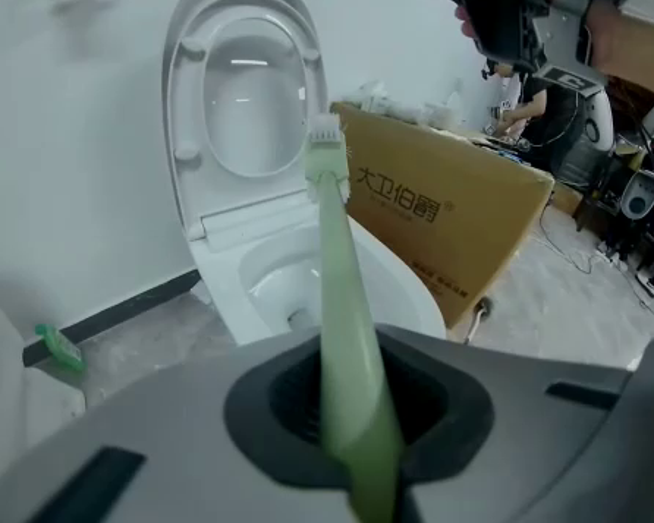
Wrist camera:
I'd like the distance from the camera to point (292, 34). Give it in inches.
12 inches, roughly.

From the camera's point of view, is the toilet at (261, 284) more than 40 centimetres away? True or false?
True.

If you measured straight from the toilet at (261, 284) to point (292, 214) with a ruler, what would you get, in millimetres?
About 187 millimetres apart.

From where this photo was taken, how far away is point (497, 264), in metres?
Point (497, 264) sits about 0.56 metres away.

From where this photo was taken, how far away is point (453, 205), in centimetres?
Depth: 57 centimetres.

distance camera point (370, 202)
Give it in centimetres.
Somewhere near 79 centimetres.

